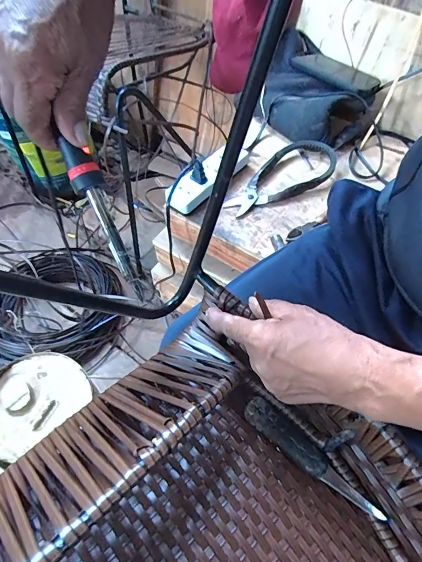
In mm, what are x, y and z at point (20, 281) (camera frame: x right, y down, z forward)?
(-114, 0, 208)

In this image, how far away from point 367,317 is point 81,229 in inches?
33.55

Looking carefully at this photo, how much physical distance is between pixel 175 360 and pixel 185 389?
0.06 m

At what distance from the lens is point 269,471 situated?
1.100 ft

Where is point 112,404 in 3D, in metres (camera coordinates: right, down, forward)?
(-0.091, 0.114, 0.318)

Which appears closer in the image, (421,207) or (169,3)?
(421,207)

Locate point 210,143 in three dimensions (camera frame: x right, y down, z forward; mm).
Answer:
(-2, -437, 1104)

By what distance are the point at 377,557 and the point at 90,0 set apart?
48.5cm

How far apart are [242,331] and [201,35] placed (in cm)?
80.2

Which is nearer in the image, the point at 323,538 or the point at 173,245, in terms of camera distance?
the point at 323,538

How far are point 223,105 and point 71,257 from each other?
2.046ft

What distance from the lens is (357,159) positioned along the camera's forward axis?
2.083 feet

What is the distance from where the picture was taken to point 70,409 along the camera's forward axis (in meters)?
0.51

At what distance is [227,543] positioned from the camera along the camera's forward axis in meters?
0.29

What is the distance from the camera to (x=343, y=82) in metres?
0.69

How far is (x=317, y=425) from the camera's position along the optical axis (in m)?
0.35

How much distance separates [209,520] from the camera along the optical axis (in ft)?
0.99

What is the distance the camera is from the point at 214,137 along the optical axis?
109.6cm

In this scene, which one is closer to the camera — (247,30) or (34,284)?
(34,284)

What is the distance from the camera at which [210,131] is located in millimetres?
1084

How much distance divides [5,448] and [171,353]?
1.011 feet

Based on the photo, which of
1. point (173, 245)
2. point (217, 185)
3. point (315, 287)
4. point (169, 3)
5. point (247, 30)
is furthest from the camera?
point (169, 3)

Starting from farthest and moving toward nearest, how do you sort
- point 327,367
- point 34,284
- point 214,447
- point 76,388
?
point 76,388 > point 214,447 > point 327,367 > point 34,284
